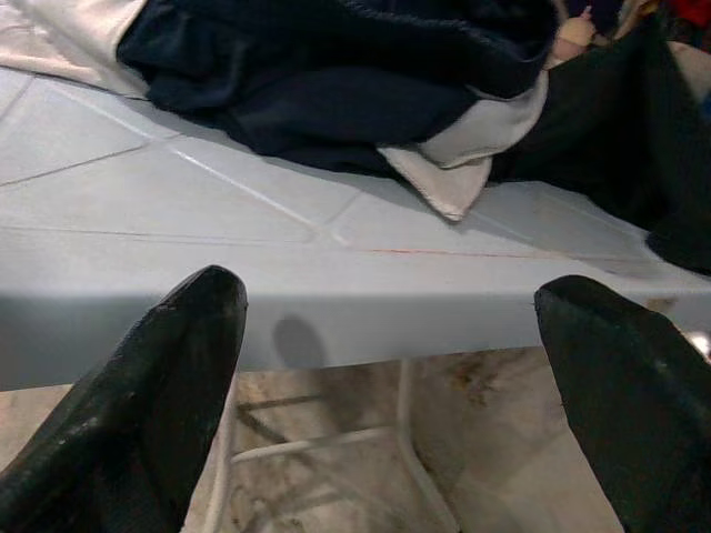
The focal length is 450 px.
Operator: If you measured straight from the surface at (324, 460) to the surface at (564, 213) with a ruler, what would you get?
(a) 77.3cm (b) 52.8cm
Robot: a
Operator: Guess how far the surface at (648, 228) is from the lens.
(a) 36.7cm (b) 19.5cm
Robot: a
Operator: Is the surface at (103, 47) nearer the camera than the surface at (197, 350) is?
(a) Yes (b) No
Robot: b
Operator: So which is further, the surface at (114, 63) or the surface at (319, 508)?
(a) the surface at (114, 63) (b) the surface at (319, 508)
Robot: b
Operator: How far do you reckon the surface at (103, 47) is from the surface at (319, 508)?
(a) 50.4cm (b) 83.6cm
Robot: b
